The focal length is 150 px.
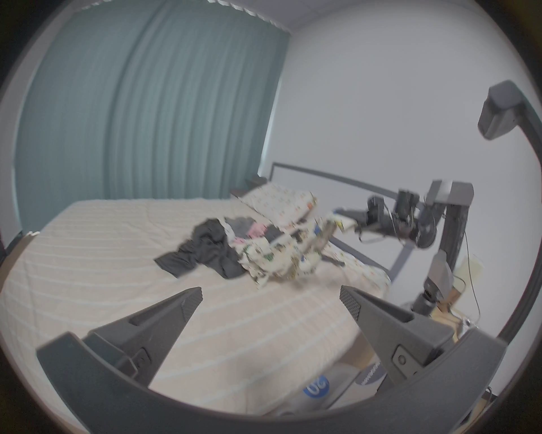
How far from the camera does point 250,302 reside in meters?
0.432

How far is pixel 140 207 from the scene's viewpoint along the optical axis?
859 millimetres

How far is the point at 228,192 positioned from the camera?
1.836 m

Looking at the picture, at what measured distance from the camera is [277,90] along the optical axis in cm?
152.0

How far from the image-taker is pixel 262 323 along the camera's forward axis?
0.372m

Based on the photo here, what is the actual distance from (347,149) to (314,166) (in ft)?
1.047

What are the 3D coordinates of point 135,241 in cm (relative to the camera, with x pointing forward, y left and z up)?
(54.2, 64.5, -11.9)

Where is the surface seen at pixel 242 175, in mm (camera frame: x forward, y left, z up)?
(1867, 364, 537)

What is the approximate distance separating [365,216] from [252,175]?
176.5cm

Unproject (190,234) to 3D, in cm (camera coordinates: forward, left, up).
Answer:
(71.7, 42.2, -9.2)

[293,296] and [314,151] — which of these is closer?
[293,296]

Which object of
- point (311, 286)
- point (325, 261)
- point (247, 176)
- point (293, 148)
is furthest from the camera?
point (247, 176)

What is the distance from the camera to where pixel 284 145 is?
147.4 cm

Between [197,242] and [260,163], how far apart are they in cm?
155.7

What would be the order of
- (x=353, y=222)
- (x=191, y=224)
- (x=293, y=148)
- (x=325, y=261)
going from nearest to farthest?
1. (x=353, y=222)
2. (x=325, y=261)
3. (x=191, y=224)
4. (x=293, y=148)

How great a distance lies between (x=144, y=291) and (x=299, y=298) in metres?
0.532

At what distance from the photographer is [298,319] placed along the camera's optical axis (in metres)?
0.400

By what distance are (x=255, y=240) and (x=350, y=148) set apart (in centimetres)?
88.8

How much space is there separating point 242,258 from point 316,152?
1.032 m

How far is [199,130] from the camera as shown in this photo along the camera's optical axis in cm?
129.8

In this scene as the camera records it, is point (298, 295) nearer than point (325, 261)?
Yes

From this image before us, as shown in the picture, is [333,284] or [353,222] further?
[333,284]

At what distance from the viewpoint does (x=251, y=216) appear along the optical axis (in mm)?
1142
